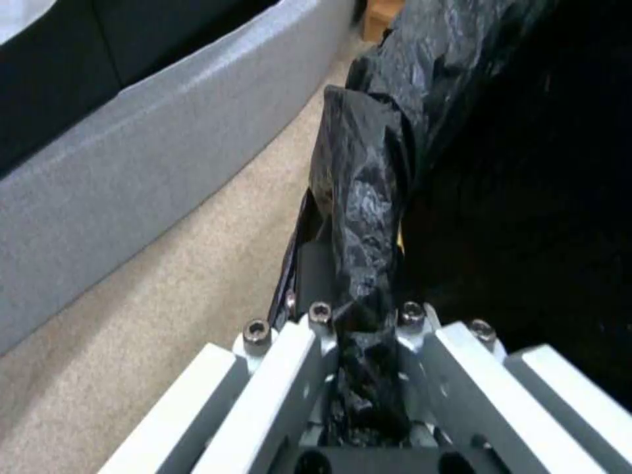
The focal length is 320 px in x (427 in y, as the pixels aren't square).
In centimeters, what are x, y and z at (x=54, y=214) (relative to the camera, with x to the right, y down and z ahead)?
(-32.3, -2.0, 39.1)

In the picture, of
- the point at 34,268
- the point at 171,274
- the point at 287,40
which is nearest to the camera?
the point at 34,268

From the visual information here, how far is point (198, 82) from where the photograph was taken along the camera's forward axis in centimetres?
47.3

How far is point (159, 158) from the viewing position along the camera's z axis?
0.473 meters

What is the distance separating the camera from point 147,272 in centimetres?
50.3

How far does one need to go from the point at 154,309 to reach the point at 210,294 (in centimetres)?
8.2

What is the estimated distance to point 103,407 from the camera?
1.311 feet

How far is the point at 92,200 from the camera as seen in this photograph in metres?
0.421

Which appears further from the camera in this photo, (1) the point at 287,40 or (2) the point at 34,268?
(1) the point at 287,40

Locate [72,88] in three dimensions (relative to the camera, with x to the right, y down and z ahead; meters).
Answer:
(-0.282, -0.127, 0.365)

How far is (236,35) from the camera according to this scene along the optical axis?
0.528 m

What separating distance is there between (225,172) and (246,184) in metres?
0.043

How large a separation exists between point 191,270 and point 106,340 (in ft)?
0.440

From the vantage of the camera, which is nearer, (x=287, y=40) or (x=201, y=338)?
(x=201, y=338)

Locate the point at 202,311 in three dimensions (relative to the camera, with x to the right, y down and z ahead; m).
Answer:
(-0.170, 0.084, 0.476)

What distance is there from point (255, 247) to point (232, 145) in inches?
5.96

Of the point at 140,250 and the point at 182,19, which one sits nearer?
the point at 182,19

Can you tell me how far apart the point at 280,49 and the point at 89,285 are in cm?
42.8

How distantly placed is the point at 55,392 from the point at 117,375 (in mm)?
72

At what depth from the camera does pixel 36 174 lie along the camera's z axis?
14.14 inches

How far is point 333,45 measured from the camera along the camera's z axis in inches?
31.27

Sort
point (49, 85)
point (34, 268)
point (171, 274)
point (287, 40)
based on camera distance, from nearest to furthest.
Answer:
point (49, 85) < point (34, 268) < point (171, 274) < point (287, 40)

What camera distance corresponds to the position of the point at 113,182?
17.03 inches
